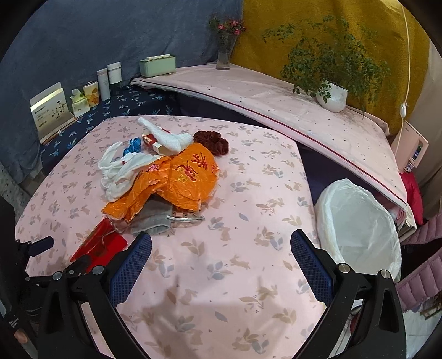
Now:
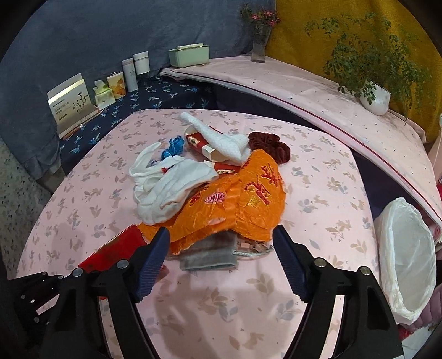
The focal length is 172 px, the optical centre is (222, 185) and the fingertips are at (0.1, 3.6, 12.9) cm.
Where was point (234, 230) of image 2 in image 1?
[167, 200]
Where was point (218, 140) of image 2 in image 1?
[163, 137]
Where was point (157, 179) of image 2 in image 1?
[118, 169]
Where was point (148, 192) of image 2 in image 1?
[112, 180]
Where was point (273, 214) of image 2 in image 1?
[200, 189]
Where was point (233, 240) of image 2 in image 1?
[169, 209]
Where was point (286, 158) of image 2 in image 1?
[224, 150]
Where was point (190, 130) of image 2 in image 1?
[146, 131]
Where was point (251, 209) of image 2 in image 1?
[179, 184]
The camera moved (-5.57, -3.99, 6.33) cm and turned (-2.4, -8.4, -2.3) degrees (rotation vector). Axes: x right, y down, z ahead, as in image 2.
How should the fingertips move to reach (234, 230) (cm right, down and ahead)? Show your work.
In image 1: (167, 200)
Lens distortion: small
Corrected for the turn = (167, 200) rotated by (2.4, 8.4, 2.3) degrees = (193, 191)
Disparity in x = 193 - 234 = -41 px
Pixels from centre = 193 - 222 = -29 px
Depth = (focal length * move right - pixels from centre * move ahead) / disparity = (172 * (-5.57) - (-29) * 6.33) / (-41) = (-958.04 - (-183.57)) / (-41) = -774.47 / (-41) = 18.9 cm
Right of the camera ~ 1.4 cm
Down from the camera ~ 5.1 cm
Offset = (right, down, depth) - fingertips = (1.4, 5.1, 18.9) - (0.1, 3.6, 12.9) = (1.3, 1.5, 6.0) cm
Between the fingers? no
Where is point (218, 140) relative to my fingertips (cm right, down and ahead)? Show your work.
In image 1: (163, 137)
Lens distortion: too large to triangulate
Depth by eye ~ 25.2 cm
Right of the camera ~ -0.6 cm
Down from the camera ~ -6.8 cm
Offset = (right, down, depth) - fingertips = (-0.6, -6.8, 25.2) - (0.1, 3.6, 12.9) = (-0.7, -10.4, 12.3) cm
Between the fingers? no
